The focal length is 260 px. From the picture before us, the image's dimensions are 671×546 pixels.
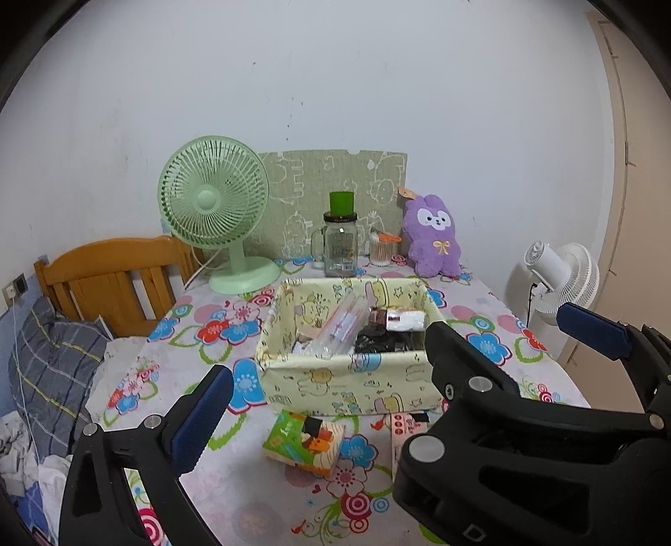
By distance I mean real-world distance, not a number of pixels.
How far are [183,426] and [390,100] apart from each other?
0.705 meters

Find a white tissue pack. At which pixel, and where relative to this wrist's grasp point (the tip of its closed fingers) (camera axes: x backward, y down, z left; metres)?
(404, 321), offset (-0.157, -0.003, -0.076)

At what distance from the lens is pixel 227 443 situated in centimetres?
22.9

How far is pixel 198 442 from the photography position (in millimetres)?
72

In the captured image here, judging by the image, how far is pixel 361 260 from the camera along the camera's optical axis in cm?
66.4

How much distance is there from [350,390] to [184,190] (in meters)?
0.408

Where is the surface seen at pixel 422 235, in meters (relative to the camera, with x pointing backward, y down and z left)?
(-0.569, -0.136, -0.196)

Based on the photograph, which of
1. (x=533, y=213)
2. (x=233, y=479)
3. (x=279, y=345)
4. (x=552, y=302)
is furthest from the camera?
(x=533, y=213)

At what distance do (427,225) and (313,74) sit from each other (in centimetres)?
47.0

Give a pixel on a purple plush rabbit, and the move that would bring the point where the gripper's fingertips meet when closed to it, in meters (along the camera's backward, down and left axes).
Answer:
(432, 239), offset (-0.429, -0.160, -0.217)

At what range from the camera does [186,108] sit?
17.66 inches

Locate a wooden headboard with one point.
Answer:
(109,277)

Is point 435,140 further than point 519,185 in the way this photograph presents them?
No

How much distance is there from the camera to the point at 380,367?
223mm

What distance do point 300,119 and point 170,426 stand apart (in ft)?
2.118

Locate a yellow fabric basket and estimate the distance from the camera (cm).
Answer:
(348,378), 23.0 cm

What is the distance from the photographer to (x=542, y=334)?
968 mm

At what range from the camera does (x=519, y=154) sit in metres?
0.570

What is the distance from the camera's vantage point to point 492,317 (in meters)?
0.430

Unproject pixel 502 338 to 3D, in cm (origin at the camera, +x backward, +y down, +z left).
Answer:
(-37.3, 7.7, -28.1)

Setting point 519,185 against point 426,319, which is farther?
point 519,185

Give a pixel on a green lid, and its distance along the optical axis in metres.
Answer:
(342, 203), 0.503 metres

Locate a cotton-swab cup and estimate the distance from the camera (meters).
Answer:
(383, 248), 0.605 meters
